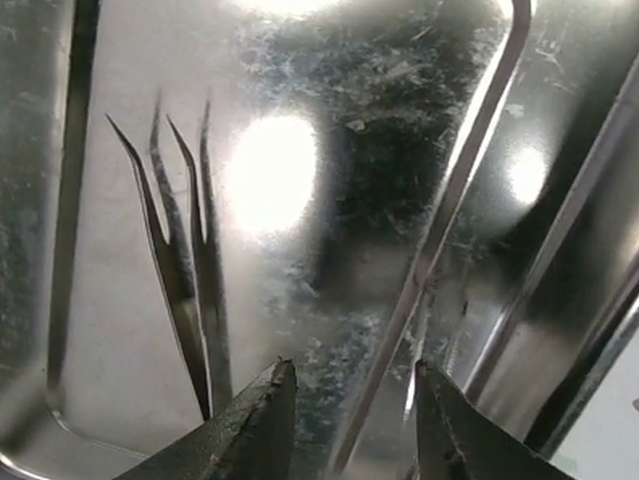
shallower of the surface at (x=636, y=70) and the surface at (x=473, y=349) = surface at (x=636, y=70)
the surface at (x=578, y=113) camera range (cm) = 13.5
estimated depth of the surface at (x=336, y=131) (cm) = 14.7
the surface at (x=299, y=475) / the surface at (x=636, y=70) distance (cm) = 15.3
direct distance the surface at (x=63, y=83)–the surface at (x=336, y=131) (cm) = 6.5
